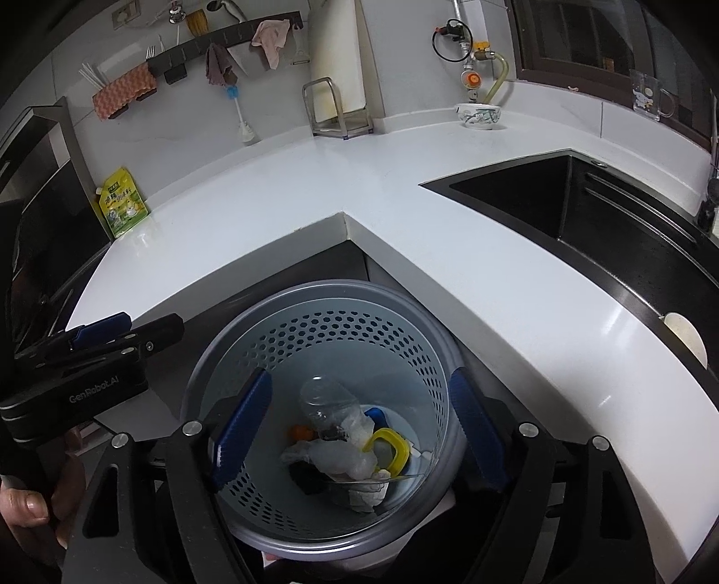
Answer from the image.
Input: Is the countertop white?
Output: Yes, it is white.
Input: Can you estimate how far the grey perforated trash bin at (341, 332) is from the bowl at (478, 116)? Round it.
Output: 0.56m.
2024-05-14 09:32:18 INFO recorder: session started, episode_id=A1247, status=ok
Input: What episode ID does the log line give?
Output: The log line gives the episode ID as A1247.
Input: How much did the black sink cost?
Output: The photo can't show what the sink cost, so I can't tell.
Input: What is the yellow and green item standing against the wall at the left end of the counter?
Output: A printed plastic pouch.
